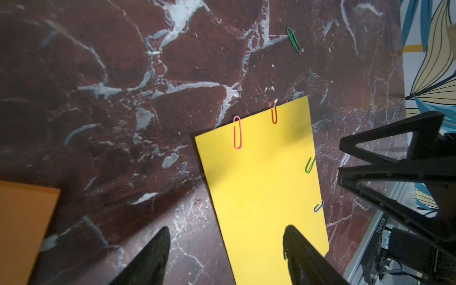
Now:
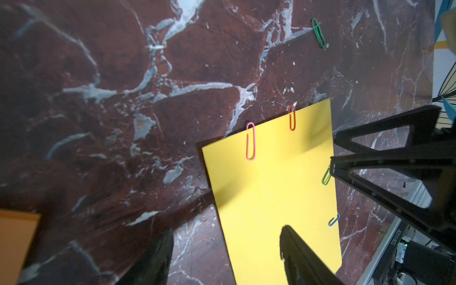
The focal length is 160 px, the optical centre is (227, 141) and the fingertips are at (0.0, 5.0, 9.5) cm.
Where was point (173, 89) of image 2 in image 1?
[168, 87]
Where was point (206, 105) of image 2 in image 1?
[197, 101]
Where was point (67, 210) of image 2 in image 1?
[80, 188]
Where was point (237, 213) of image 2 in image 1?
[228, 197]
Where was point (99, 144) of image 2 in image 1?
[107, 132]
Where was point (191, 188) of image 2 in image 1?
[186, 173]
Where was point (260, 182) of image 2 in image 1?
[248, 169]
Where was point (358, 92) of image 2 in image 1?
[333, 90]
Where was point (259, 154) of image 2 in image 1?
[246, 144]
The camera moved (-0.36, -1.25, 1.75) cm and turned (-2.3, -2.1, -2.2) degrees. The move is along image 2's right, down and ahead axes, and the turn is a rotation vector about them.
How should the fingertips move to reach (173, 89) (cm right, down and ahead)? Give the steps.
In image 1: (168, 87)
Lens distortion: small, but non-square pixels can throw off triangulation
Depth ≈ 9.5 cm
Right of the camera ≈ -3.2 cm
Down from the camera ≈ -2.9 cm
From the fingertips = (right, down, depth) − fingertips = (-3.2, -2.9, 9.5) − (0.0, 5.0, 9.5) = (-3.2, -7.9, 0.0) cm
Between the fingers? no
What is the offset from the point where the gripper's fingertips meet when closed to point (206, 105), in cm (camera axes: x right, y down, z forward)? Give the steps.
In image 1: (197, 101)
Lens distortion: small, but non-square pixels can throw off triangulation
Depth ≈ 10.7 cm
Right of the camera ≈ -1.4 cm
Down from the camera ≈ -2.2 cm
From the fingertips = (right, down, depth) − fingertips = (-1.4, -2.2, 10.7) − (0.0, 5.0, 9.5) = (-1.4, -7.2, 1.2) cm
Between the fingers? no
